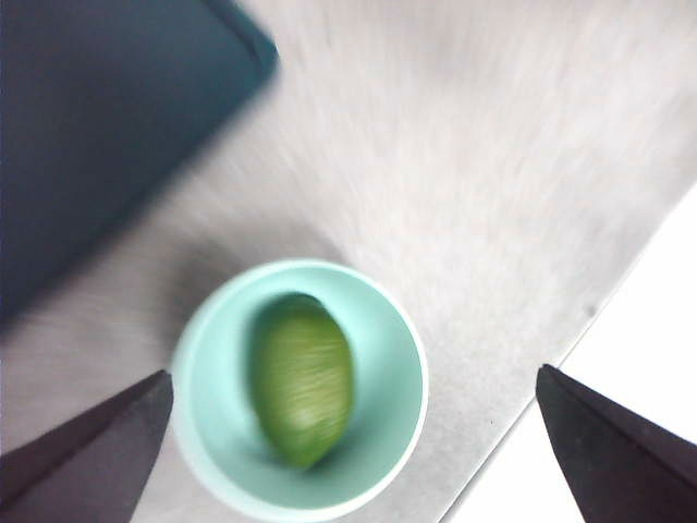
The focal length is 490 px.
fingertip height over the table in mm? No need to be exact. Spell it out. One hundred seventy-one millimetres
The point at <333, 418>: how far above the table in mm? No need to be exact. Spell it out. Forty millimetres
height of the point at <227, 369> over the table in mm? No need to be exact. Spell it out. Twenty-three millimetres
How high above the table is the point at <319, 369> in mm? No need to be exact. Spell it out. Forty-four millimetres
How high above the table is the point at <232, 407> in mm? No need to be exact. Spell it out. Twenty-one millimetres
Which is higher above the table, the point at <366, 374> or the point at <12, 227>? The point at <366, 374>
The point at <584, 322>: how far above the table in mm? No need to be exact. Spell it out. Zero millimetres
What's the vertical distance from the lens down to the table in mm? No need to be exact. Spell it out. Two hundred ninety-three millimetres
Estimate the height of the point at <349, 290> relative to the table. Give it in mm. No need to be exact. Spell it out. Forty-two millimetres
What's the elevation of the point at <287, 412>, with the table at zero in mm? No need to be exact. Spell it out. Forty-one millimetres
